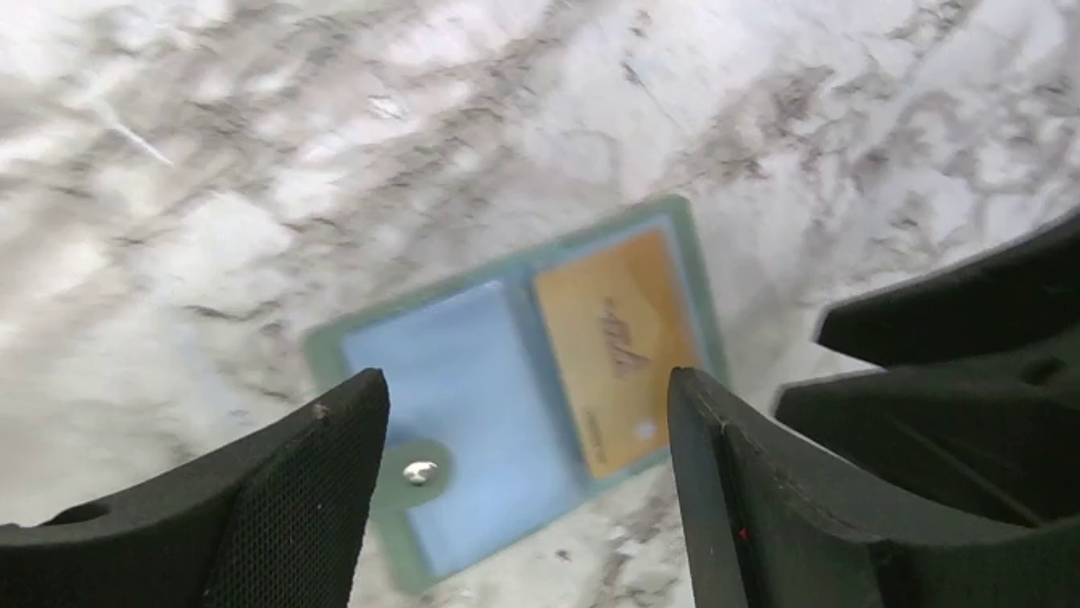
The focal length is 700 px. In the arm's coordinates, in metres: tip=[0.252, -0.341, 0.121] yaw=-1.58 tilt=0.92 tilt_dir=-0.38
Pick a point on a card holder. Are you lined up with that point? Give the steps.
Card holder: pixel (527, 352)
Where the gripper would land if it went straight down: (410, 339)
Gap right in the picture: about 0.043 m
Gap up in the picture: about -0.007 m
Picture right, in the arm's axes = (cos(yaw), sin(yaw)) = (cos(-1.58), sin(-1.58)) = (-0.009, -1.000)
Picture up, in the arm's axes = (-sin(yaw), cos(yaw)) = (1.000, -0.009)
Move = gap right * picture right + gap up * picture up = 0.043 * (-0.009, -1.000) + (-0.007) * (1.000, -0.009) = (-0.007, -0.043) m
Target = tip + move = (0.252, -0.341) + (-0.007, -0.043) = (0.245, -0.384) m
Length of the move = sqrt((-0.007)^2 + (-0.043)^2) = 0.044 m
Lined up (within 0.02 m)? 0.044 >= 0.02, so no
